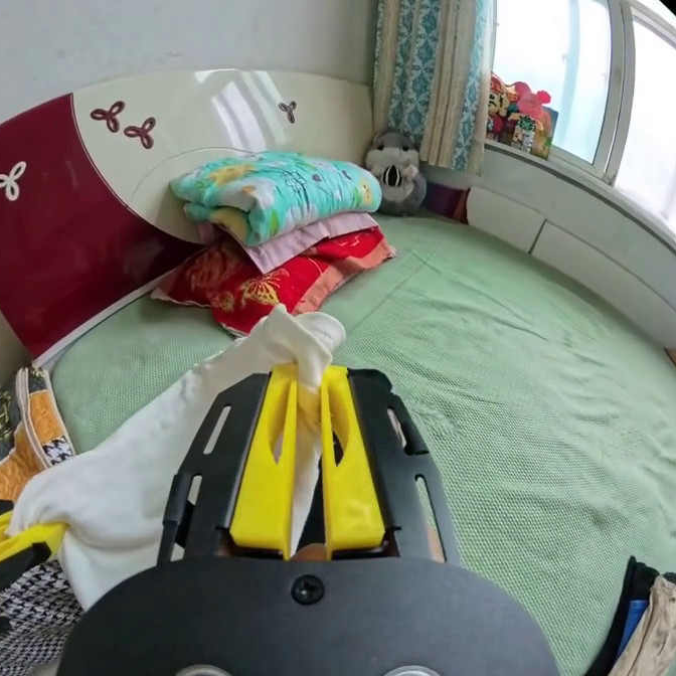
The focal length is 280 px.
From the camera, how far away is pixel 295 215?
661 millimetres

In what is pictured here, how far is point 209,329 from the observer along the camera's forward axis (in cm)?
68.7

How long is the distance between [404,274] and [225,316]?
0.61 metres

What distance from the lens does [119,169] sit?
1.752 ft

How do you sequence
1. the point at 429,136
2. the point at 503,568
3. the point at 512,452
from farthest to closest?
the point at 429,136 > the point at 512,452 > the point at 503,568

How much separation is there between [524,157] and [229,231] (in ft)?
4.74

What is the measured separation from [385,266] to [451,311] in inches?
11.64

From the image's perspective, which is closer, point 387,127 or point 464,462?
point 464,462

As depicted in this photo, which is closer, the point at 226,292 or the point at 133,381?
the point at 133,381

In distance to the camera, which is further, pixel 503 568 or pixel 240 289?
pixel 240 289

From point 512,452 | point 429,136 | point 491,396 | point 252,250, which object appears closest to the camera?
point 512,452

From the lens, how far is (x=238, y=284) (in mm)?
698

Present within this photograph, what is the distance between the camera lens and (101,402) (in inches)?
19.15

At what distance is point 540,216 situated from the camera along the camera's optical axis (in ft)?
3.88

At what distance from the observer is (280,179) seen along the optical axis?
620mm

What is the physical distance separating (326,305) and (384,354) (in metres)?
0.23

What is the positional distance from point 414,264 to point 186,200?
79.2cm

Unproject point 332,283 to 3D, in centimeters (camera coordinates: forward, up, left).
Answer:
(79.7, 15.6, 1.5)

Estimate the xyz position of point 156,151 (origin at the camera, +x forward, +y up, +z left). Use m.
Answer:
(0.596, 0.536, 0.483)

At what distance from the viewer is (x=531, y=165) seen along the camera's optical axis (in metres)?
1.10

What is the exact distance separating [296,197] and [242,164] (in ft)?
0.69

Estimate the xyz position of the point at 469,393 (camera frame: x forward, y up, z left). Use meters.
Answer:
(0.593, -0.119, -0.299)

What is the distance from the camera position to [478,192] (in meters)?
1.32
